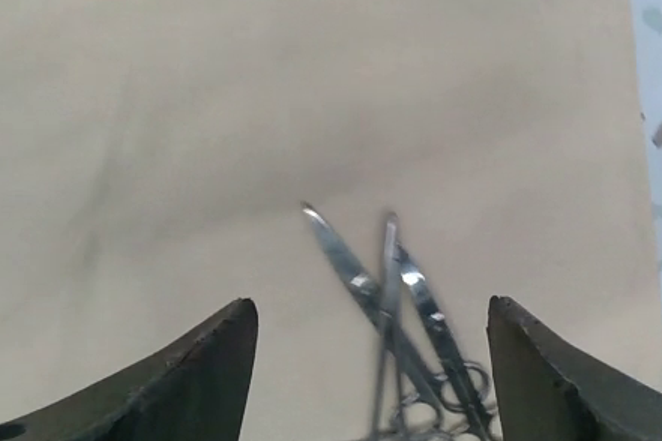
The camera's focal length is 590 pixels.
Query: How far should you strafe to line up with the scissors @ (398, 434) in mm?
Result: right 5
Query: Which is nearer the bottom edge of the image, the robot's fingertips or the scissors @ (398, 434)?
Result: the scissors @ (398, 434)
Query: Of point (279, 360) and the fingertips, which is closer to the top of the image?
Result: the fingertips
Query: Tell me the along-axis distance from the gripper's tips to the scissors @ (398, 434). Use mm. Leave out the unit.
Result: 25
